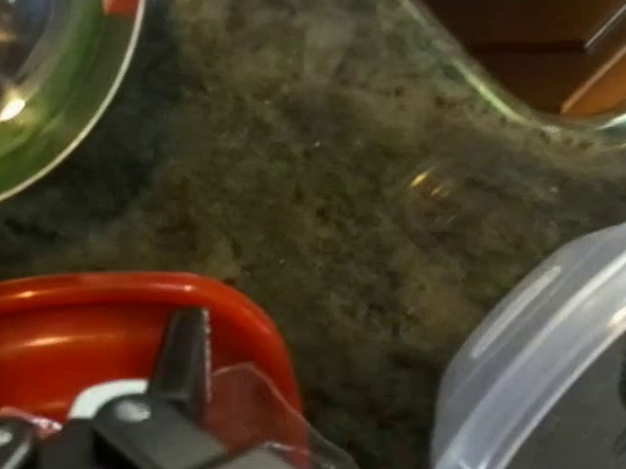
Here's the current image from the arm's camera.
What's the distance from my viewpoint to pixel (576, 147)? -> I'd say 27 cm.
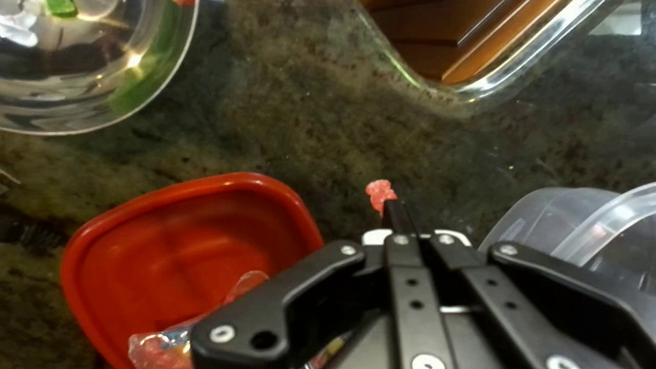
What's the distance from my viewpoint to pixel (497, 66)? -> I'd say 26 cm.
